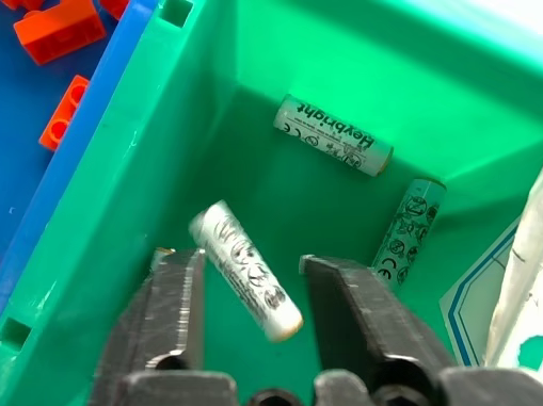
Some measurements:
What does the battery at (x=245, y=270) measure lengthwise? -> The true length of the battery at (x=245, y=270), not its pixel size, is 5 cm.
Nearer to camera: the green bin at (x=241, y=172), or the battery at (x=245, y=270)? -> Checking the green bin at (x=241, y=172) against the battery at (x=245, y=270), the one with less depth is the battery.
